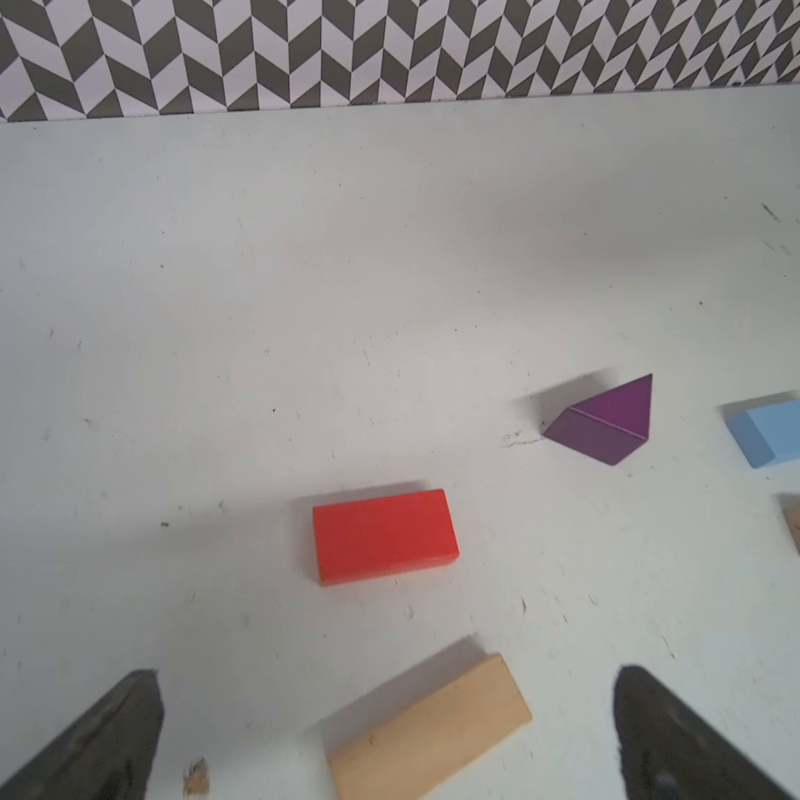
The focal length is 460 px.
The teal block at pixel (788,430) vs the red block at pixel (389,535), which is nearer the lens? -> the red block
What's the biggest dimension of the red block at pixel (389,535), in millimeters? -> approximately 59mm
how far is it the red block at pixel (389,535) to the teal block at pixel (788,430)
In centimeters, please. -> approximately 22.8cm
